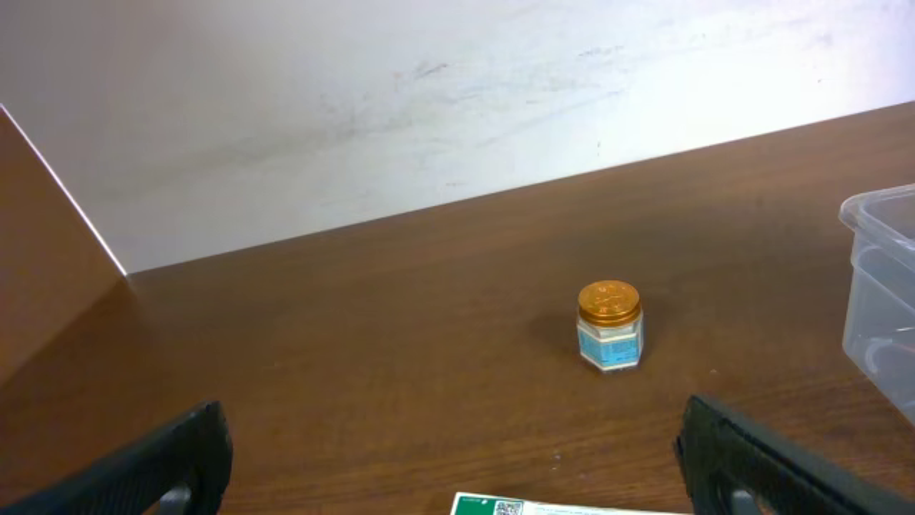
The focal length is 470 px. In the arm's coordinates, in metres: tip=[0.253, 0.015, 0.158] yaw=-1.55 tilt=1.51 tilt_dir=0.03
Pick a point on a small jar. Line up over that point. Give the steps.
Small jar: at (611, 335)
Going straight down, the gripper lands: below the picture
Gap right in the picture ≈ 0.071 m
Gap up in the picture ≈ 0.171 m
Picture right, in the arm's axes = (cos(yaw), sin(yaw)) = (cos(-1.55), sin(-1.55)) = (0.021, -1.000)
Picture up, in the arm's axes = (-sin(yaw), cos(yaw)) = (1.000, 0.021)
Move = gap right × picture right + gap up × picture up = 0.071 × (0.021, -1.000) + 0.171 × (1.000, 0.021) = (0.172, -0.067) m
Target = tip + move = (0.253, 0.015) + (0.172, -0.067) = (0.425, -0.052) m
Length of the move = √(0.172² + (-0.067)²) = 0.185 m
Lined up before moving (within 0.02 m)? 0.185 ≥ 0.02, so no
